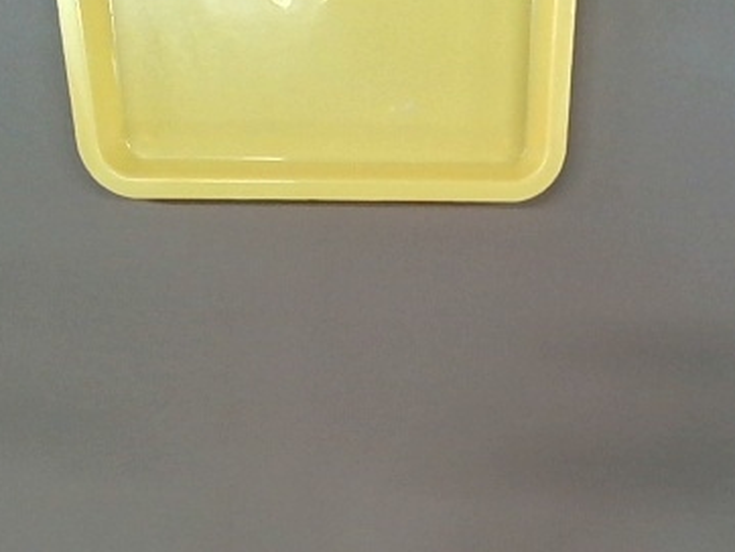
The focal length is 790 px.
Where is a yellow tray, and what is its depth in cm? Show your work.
Pixel: (323, 45)
Edges: (63, 52), (571, 52)
Span in the image = 571 − 63 = 508 px
True span ≈ 33.4 cm
Depth = focal length × true span ÷ span in the image = 790 × 33.4 ÷ 508 = 51.9 cm
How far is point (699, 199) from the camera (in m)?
0.579
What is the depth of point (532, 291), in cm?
59.9
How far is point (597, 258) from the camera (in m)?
0.592
